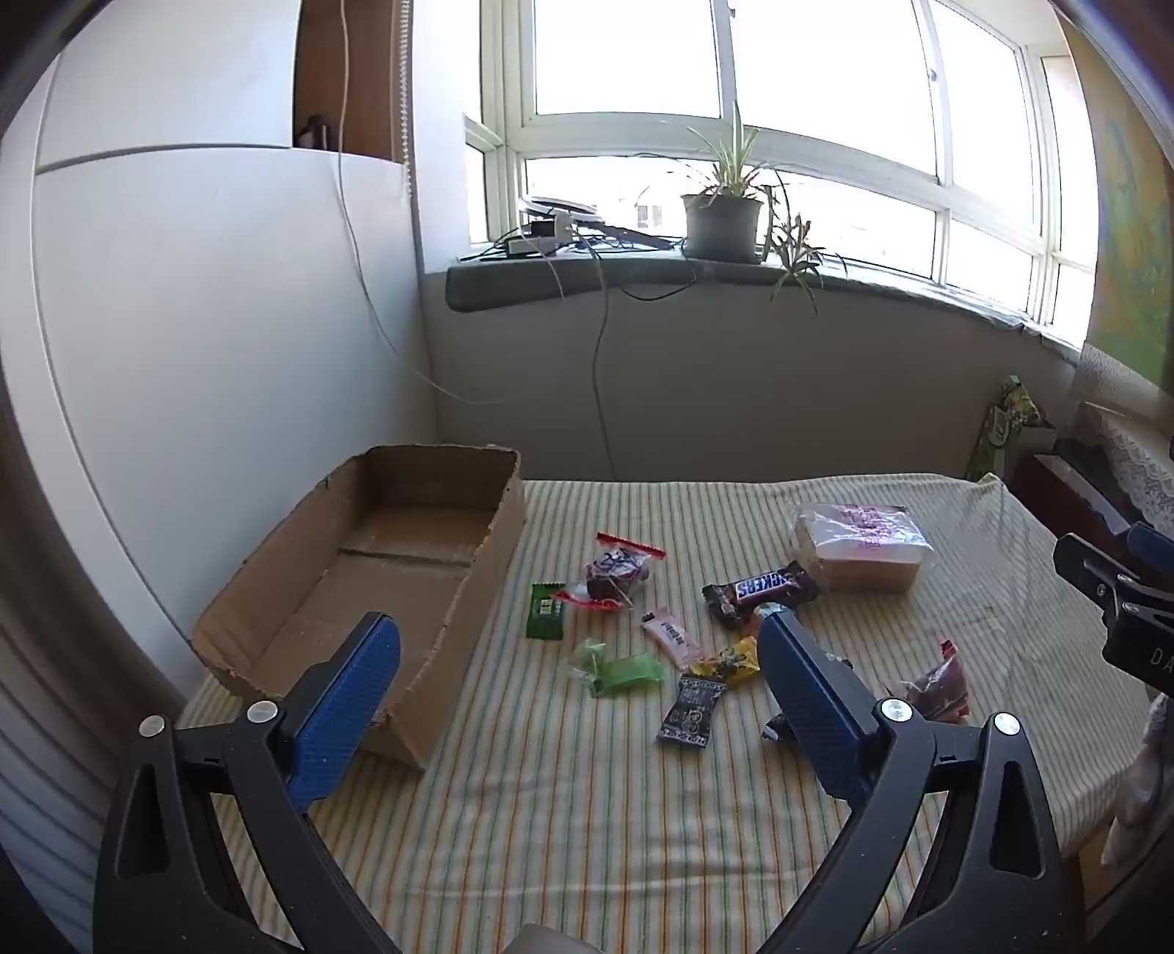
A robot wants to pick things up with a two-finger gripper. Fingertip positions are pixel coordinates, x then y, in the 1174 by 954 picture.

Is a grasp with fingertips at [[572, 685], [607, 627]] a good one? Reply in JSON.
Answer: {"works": false, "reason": "blocked"}

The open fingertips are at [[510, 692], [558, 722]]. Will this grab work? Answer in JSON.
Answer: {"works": false, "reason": "misses"}

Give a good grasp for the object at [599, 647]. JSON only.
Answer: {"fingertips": [[568, 643], [615, 666]]}

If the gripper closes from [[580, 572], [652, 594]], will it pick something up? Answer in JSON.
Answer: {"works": true}

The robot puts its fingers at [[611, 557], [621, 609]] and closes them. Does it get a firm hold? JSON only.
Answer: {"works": false, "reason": "too_narrow"}

